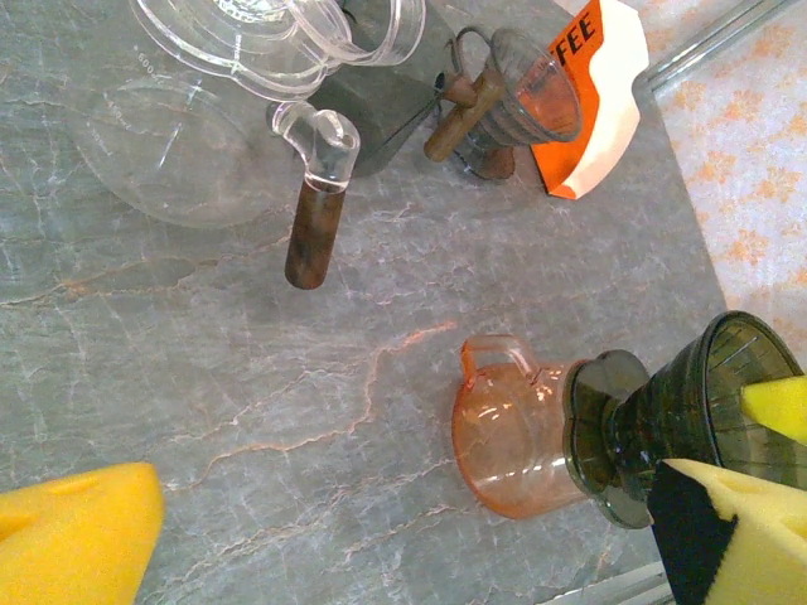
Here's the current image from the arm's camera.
1. Would turning the camera right swing it away from or toward the dripper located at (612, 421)?
toward
2. If I want to set a napkin beside the dripper on the side facing the brown handle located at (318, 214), which side of the dripper is that in the image, right or left?
left
3. After a vertical cut through the gripper's center, which piece, right or left, should I keep to get rid of the brown handle?
right
